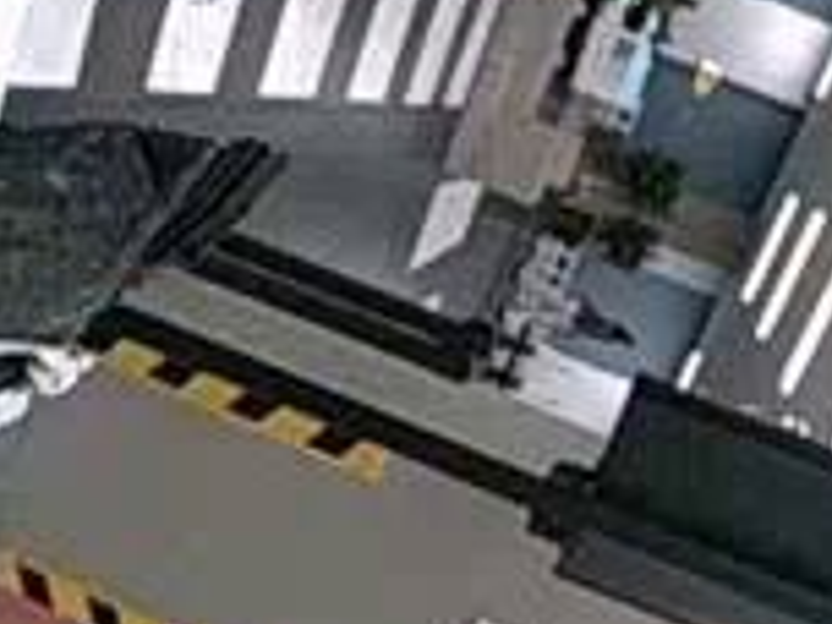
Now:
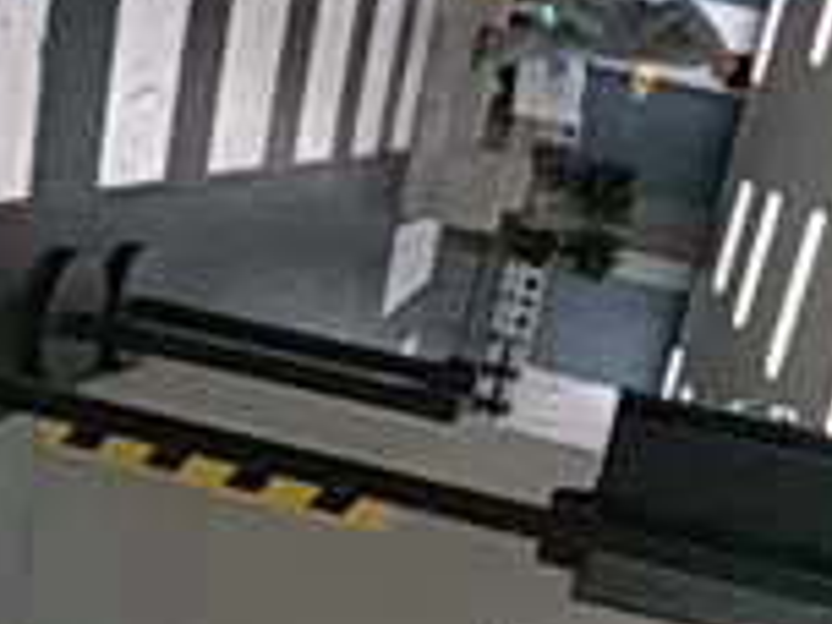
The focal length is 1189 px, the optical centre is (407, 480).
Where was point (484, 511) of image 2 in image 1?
[483, 474]
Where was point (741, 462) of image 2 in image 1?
[746, 465]
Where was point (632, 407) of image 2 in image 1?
[645, 395]
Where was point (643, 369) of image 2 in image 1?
[660, 362]
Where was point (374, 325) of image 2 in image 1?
[401, 277]
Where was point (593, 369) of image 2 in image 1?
[608, 358]
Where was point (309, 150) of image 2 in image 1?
[363, 90]
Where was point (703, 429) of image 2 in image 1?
[713, 427]
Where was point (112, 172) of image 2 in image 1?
[162, 76]
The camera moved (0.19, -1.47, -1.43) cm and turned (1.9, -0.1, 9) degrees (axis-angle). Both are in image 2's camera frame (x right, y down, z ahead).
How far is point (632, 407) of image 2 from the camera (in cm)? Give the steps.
In image 1: (645, 395)
Lens distortion: small
Without the rotation = (645, 395) rotated by (-1.9, 0.1, -9) degrees = (633, 398)
Disparity in y = 398 - 407 = -9 px, too small to triangulate
Estimated depth ≈ 169.1 cm
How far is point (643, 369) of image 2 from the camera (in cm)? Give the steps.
In image 1: (660, 362)
Lens distortion: small
Without the rotation = (660, 362) rotated by (-1.9, 0.1, -9) degrees = (643, 363)
Disparity in y = 363 - 369 = -6 px, too small to triangulate
Estimated depth ≈ 1182.5 cm
